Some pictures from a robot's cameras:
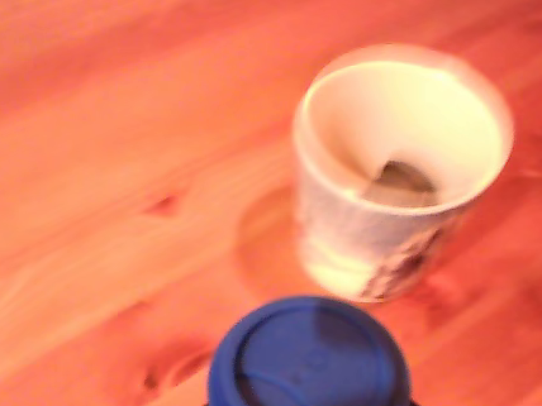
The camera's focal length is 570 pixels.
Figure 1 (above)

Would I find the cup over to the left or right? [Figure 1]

right

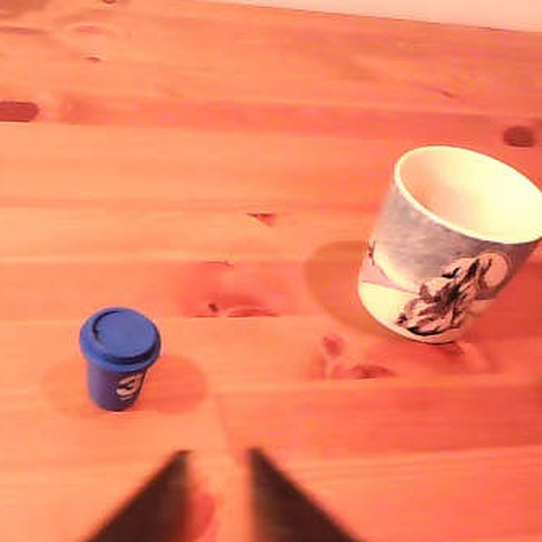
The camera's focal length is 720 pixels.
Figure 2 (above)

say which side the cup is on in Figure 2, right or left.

right

